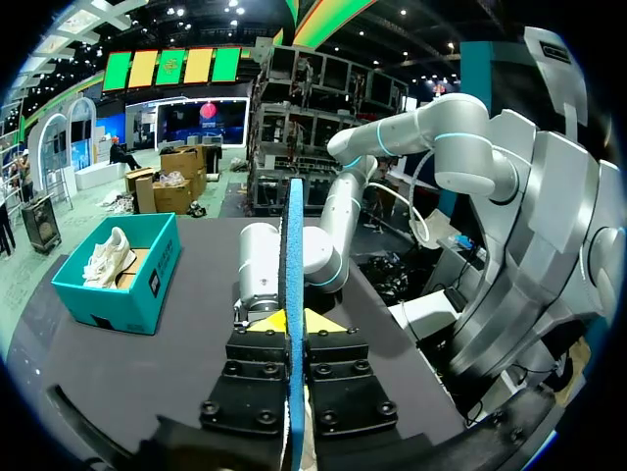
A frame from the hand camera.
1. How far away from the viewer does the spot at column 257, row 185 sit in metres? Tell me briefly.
Somewhere near 2.35 m.
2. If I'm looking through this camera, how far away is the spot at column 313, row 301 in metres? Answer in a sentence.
I'd say 0.54 m.
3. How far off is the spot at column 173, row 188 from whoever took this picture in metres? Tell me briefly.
Looks like 2.21 m.
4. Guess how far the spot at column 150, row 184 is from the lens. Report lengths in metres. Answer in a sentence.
It's roughly 1.98 m from the lens.
